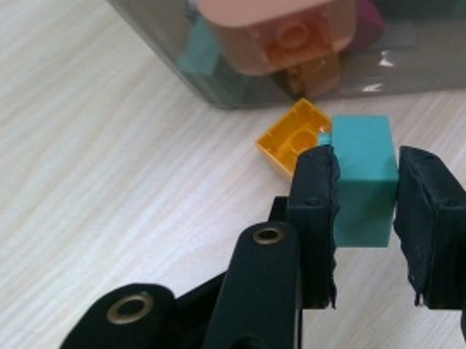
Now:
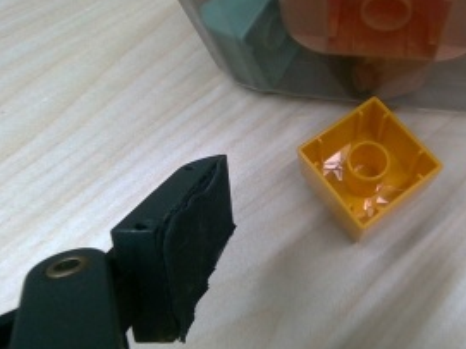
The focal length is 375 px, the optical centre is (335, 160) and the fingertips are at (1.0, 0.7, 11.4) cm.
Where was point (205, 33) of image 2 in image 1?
[181, 75]
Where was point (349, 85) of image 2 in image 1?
[290, 91]
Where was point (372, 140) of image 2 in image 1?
[308, 128]
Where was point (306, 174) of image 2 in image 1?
[267, 160]
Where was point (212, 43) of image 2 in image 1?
[187, 81]
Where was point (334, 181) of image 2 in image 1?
[285, 161]
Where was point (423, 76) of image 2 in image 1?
[340, 76]
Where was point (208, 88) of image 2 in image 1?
[191, 112]
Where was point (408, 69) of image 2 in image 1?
[323, 75]
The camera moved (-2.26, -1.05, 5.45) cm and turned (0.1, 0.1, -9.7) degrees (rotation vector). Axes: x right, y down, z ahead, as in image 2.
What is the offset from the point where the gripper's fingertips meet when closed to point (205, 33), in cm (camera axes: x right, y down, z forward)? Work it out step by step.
In image 1: (181, 75)
Lens distortion: small
Corrected for the turn = (181, 75) rotated by (-0.1, -0.1, 9.7) degrees = (197, 51)
Disparity in y = 51 − 33 = 18 px
Pixels from centre = 51 − 160 = -109 px
Depth = (focal length × move down − pixels from centre × move ahead) ÷ disparity = (375 × (-1.05) − (-109) × 5.45) ÷ 18 = (-393.75 − (-594.05)) ÷ 18 = 200.3 ÷ 18 = 11.1 cm
Right of the camera = (x − centre x) × depth ÷ focal length = (205 − 335) × 11.1 ÷ 375 = -3.8 cm
Down from the camera = (y − centre y) × depth ÷ focal length = (33 − 160) × 11.1 ÷ 375 = -3.8 cm
From the fingertips = (right, down, depth) − fingertips = (-3.8, -3.8, 11.1) − (1.0, 0.7, 11.4) = (-4.8, -4.5, -0.3) cm
Would the fingertips close on that exact spot? no
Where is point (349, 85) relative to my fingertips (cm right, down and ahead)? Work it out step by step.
In image 1: (290, 91)
Lens distortion: small
Corrected for the turn = (290, 91) rotated by (-0.1, -0.1, 9.7) degrees = (302, 85)
Disparity in x = 302 − 349 = -47 px
Pixels from centre = 302 − 335 = -33 px
Depth = (focal length × move right − pixels from centre × move ahead) ÷ disparity = (375 × (-2.26) − (-33) × 5.45) ÷ (-47) = (-847.5 − (-179.85)) ÷ (-47) = -667.65 ÷ (-47) = 14.2 cm
Right of the camera = (x − centre x) × depth ÷ focal length = (349 − 335) × 14.2 ÷ 375 = 0.5 cm
Down from the camera = (y − centre y) × depth ÷ focal length = (85 − 160) × 14.2 ÷ 375 = -2.8 cm
From the fingertips = (right, down, depth) − fingertips = (0.5, -2.8, 14.2) − (1.0, 0.7, 11.4) = (-0.5, -3.5, 2.8) cm
Would the fingertips close on that exact spot? no
